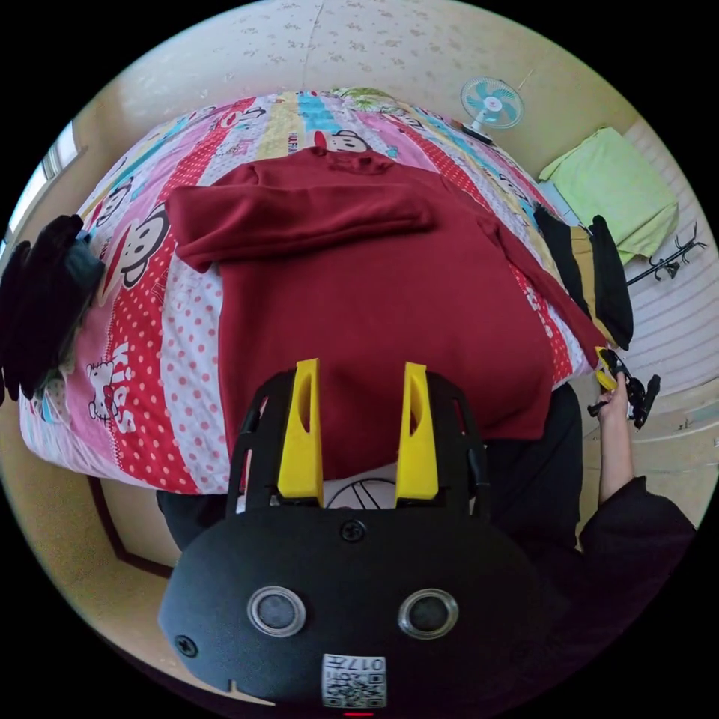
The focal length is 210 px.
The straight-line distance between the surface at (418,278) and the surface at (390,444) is 18.2 cm.
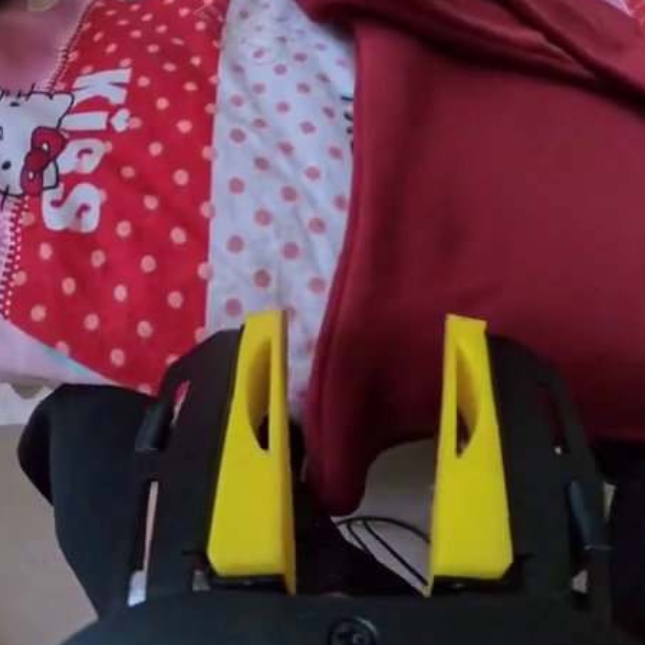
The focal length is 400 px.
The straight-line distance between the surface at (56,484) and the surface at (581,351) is 30.6 cm.
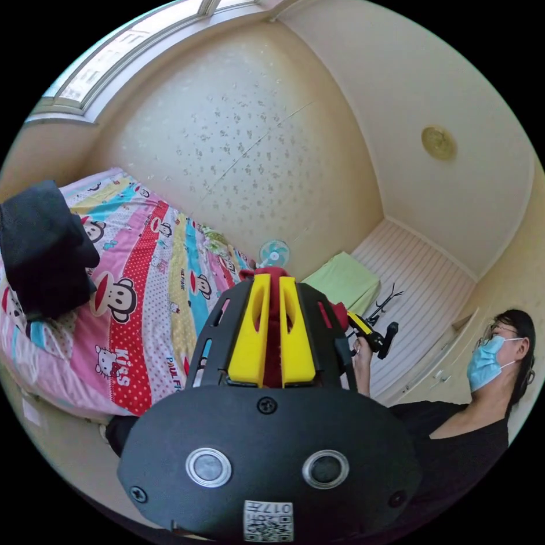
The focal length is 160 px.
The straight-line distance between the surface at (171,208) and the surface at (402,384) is 323.3 cm.
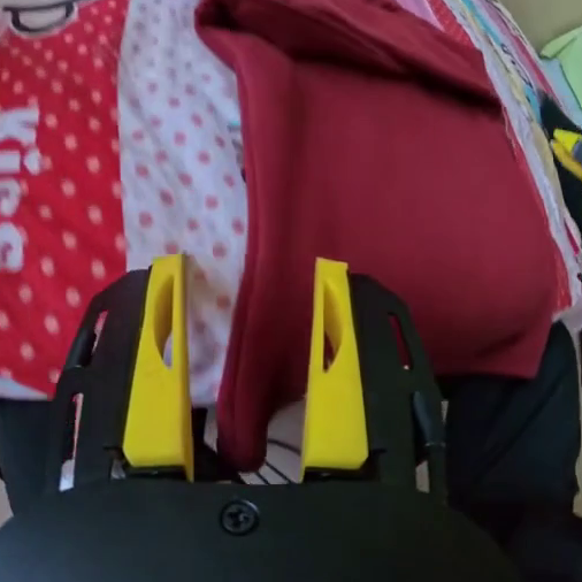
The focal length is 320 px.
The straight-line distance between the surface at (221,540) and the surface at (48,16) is 31.2 cm.
